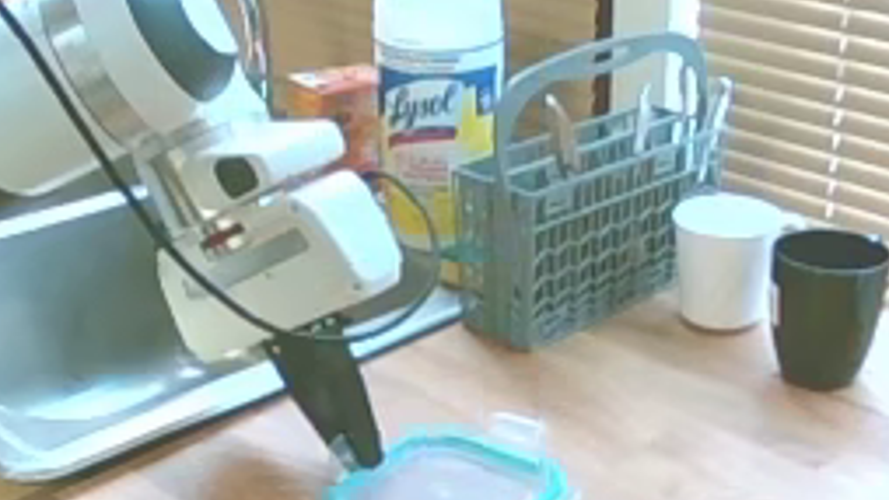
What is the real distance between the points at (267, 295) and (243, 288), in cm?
2.3
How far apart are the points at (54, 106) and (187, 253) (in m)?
0.178
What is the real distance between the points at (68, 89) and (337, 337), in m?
0.222
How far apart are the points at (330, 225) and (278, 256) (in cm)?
6.0
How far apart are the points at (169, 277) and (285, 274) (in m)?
0.121
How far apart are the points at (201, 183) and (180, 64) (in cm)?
10.0
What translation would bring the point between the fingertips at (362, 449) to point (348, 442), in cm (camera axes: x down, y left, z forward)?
-0.5, 0.9, 0.0
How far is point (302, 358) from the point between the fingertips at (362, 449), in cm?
7.0
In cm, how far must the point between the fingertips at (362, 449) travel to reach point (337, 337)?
7.8
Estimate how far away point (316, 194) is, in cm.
77.1
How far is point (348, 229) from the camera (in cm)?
77.5
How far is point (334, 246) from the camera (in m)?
0.770
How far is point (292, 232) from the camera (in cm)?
79.8
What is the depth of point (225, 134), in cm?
79.6
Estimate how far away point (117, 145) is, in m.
0.730
